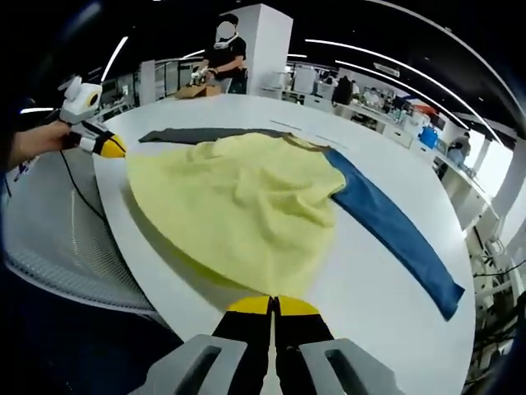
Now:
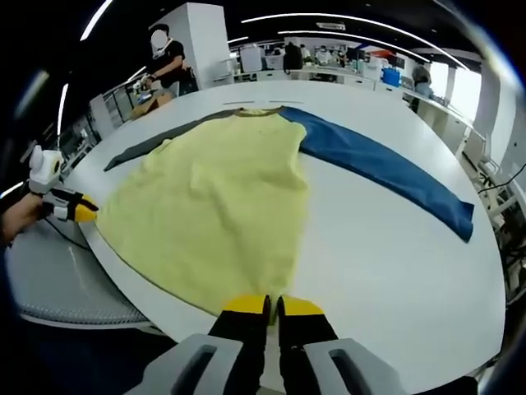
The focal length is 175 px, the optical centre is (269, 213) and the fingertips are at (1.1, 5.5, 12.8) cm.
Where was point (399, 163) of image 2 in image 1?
[414, 237]
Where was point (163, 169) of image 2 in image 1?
[209, 166]
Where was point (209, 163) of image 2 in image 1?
[255, 177]
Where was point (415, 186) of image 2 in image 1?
[420, 262]
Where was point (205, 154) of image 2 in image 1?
[252, 167]
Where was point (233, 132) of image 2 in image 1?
[280, 155]
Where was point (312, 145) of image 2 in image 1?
[346, 198]
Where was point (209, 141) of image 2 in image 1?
[257, 157]
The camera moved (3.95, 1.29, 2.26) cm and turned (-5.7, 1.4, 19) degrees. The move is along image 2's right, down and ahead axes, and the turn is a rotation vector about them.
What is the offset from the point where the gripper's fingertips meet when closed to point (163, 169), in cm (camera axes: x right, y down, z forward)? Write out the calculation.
Match in image 1: (209, 166)
Lens distortion: too large to triangulate
Depth ~ 24.6 cm
Right of the camera ~ -17.9 cm
Down from the camera ~ -7.4 cm
From the fingertips = (right, down, depth) - fingertips = (-17.9, -7.4, 24.6) - (1.1, 5.5, 12.8) = (-19.0, -12.9, 11.8) cm
Between the fingers? no
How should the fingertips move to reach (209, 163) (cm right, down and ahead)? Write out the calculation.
Match in image 1: (255, 177)
Lens distortion: too large to triangulate
Depth ~ 22.9 cm
Right of the camera ~ -8.5 cm
Down from the camera ~ -7.0 cm
From the fingertips = (right, down, depth) - fingertips = (-8.5, -7.0, 22.9) - (1.1, 5.5, 12.8) = (-9.6, -12.5, 10.1) cm
Between the fingers? no
